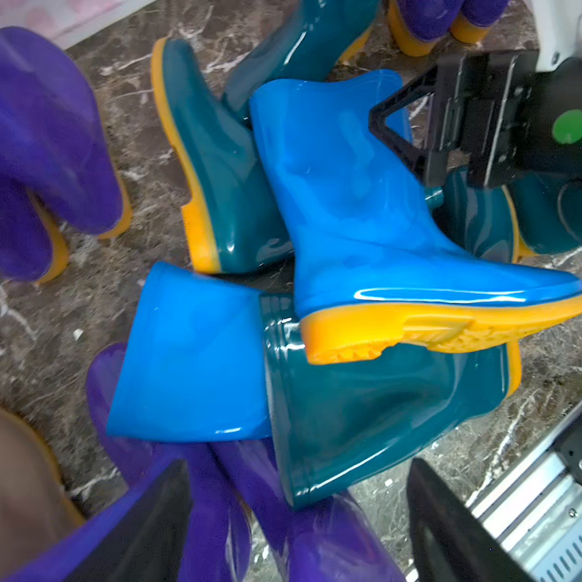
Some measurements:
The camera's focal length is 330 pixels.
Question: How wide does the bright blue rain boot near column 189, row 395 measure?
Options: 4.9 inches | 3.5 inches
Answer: 4.9 inches

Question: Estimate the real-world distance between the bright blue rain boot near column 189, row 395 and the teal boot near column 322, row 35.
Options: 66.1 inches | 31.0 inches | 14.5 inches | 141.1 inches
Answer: 14.5 inches

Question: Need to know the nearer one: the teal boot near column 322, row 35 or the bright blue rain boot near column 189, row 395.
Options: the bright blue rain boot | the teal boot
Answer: the bright blue rain boot

